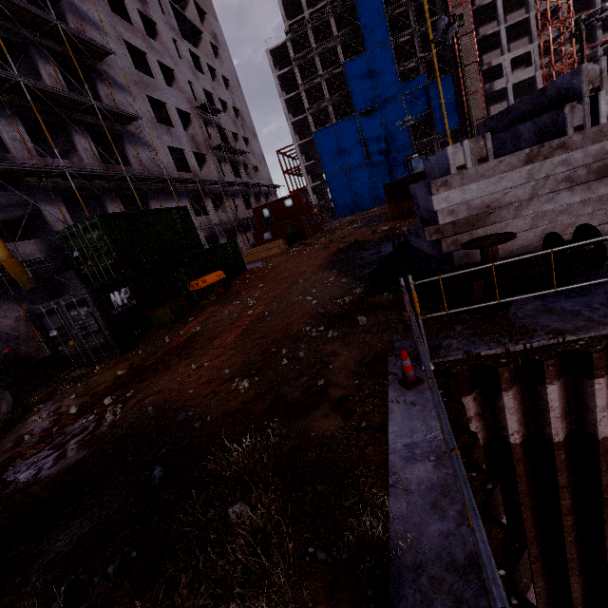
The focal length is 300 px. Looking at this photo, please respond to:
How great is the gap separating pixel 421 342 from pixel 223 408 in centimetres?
381

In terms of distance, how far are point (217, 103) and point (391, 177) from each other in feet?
105

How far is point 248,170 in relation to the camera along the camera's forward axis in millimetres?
44062

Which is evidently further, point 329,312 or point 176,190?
point 176,190

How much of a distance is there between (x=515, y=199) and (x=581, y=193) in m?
1.06

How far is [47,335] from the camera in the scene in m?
11.0

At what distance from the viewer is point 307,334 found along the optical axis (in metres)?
7.10

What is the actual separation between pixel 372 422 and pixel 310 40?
222 feet

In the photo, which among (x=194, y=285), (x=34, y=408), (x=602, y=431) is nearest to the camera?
(x=602, y=431)

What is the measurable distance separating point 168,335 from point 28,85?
47.2 ft

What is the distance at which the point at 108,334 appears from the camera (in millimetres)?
10906

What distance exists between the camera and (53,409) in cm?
802

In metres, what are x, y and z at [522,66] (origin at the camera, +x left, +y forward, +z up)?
(-36.53, 50.94, 39.87)

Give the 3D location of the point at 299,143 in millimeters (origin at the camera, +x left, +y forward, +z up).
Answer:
(827, 58812, 30968)

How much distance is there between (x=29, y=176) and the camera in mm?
14383

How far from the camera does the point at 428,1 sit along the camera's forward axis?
48.4 metres

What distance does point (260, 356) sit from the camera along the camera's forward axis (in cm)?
677

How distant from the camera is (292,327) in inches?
313

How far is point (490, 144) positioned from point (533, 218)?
1.69m

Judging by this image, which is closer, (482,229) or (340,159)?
(482,229)

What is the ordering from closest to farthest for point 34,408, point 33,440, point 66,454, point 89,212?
point 66,454 < point 33,440 < point 34,408 < point 89,212

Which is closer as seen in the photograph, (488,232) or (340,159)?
(488,232)

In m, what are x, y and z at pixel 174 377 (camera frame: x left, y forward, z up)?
(3.05, 7.14, -1.73)
